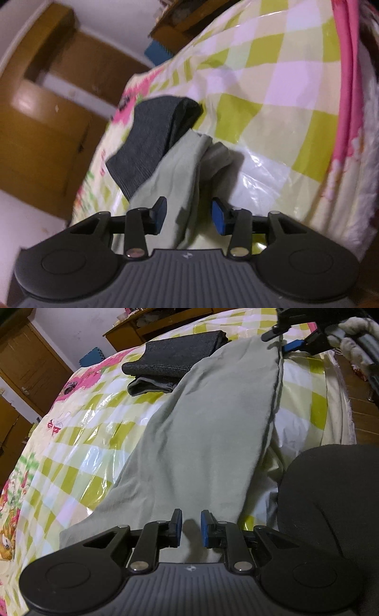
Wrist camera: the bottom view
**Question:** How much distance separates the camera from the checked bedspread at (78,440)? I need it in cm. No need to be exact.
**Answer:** Approximately 38 cm.

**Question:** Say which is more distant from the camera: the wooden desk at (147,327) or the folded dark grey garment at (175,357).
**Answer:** The wooden desk.

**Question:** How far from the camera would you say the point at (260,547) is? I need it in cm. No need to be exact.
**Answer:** Approximately 8 cm.

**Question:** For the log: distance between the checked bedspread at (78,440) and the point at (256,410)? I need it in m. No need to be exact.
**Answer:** Approximately 0.41 m.

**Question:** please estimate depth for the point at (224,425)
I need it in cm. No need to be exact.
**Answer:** Approximately 20 cm.

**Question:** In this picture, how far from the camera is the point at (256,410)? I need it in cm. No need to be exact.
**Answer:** Approximately 19 cm.

